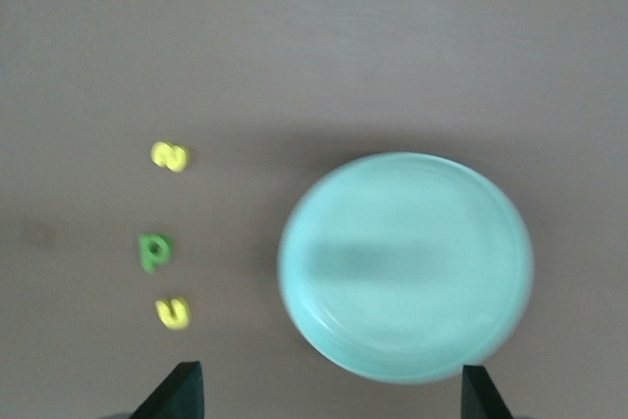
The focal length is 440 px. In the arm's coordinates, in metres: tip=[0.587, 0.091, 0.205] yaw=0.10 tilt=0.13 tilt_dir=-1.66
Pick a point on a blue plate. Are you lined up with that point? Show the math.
Blue plate: pixel (406, 253)
Where the gripper would land: (355, 227)
Offset right in the image ≈ 0.042 m
Offset up in the image ≈ -0.023 m
Image right, in the arm's axes = (cos(yaw), sin(yaw)) = (cos(0.10), sin(0.10)) = (0.995, 0.100)
Image up, in the arm's axes = (-sin(yaw), cos(yaw)) = (-0.100, 0.995)
Move = offset right · image right + offset up · image up = 0.042 · (0.995, 0.100) + (-0.023) · (-0.100, 0.995) = (0.044, -0.019) m
Goal = tip + move = (0.587, 0.091) + (0.044, -0.019) = (0.631, 0.072) m
Distance to move = √(0.044² + (-0.019)²) = 0.048 m
Lined up (within 0.02 m)? 0.048 ≥ 0.02, so no
